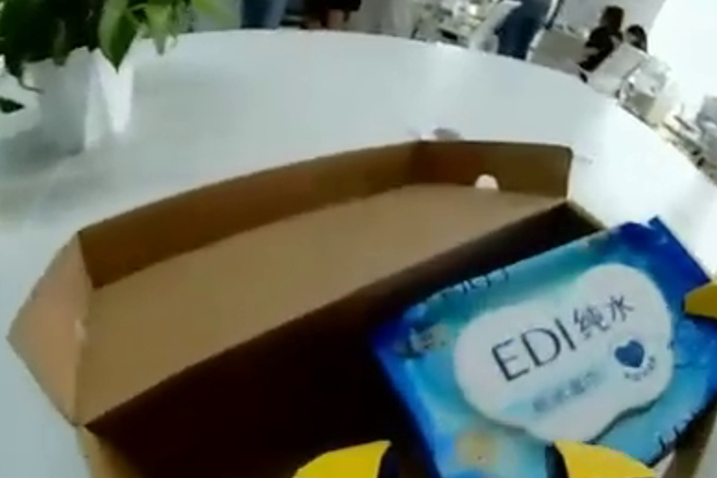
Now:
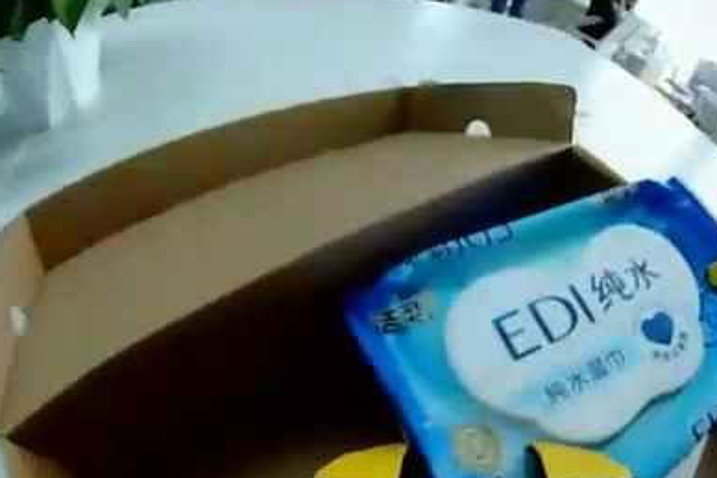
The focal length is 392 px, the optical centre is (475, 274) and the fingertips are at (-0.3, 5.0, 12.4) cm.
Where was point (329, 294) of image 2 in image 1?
[356, 327]
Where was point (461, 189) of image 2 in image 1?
[469, 241]
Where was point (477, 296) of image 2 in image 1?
[479, 328]
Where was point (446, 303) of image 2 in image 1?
[454, 334]
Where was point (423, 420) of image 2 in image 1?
[433, 427]
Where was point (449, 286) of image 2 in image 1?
[457, 321]
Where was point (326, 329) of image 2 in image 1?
[353, 355]
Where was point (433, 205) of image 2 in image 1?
[446, 255]
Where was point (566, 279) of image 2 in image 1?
[553, 314]
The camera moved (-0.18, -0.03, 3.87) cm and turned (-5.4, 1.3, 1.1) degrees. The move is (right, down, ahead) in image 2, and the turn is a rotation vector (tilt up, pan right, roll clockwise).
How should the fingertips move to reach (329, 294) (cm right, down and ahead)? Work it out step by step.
Match in image 1: (356, 327)
Lens distortion: too large to triangulate
Estimated depth ~ 13.3 cm
Right of the camera ~ -5.2 cm
Down from the camera ~ 0.7 cm
Offset = (right, down, depth) - fingertips = (-5.2, 0.7, 13.3) - (-0.3, 5.0, 12.4) = (-4.9, -4.3, 0.9) cm
If I closed now, would that point be between the fingertips? no
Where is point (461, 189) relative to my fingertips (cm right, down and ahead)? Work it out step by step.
Match in image 1: (469, 241)
Lens distortion: too large to triangulate
Estimated depth ~ 15.6 cm
Right of the camera = (x - centre x) * depth / focal length = (461 - 475) * 15.6 / 392 = -0.6 cm
Down from the camera = (y - centre y) * depth / focal length = (189 - 274) * 15.6 / 392 = -3.4 cm
Offset = (right, down, depth) - fingertips = (-0.6, -3.4, 15.6) - (-0.3, 5.0, 12.4) = (-0.3, -8.4, 3.2) cm
If I closed now, would that point be between the fingertips? no
